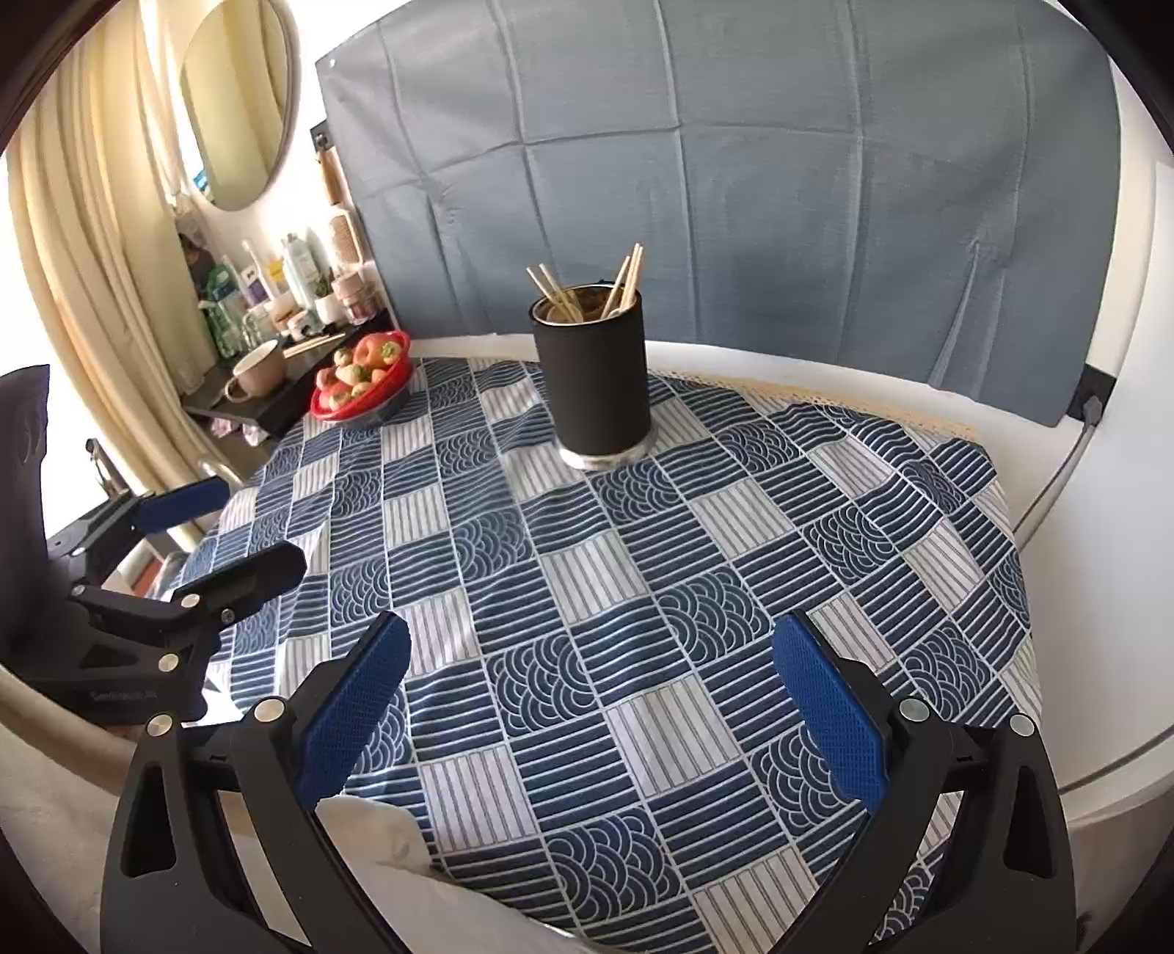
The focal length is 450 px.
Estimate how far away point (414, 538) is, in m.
0.44
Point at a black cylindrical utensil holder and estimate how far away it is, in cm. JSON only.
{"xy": [593, 362], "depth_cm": 39.4}
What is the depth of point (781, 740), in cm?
25.8
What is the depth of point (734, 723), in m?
0.27
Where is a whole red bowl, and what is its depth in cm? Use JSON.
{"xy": [397, 376], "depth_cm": 56.6}
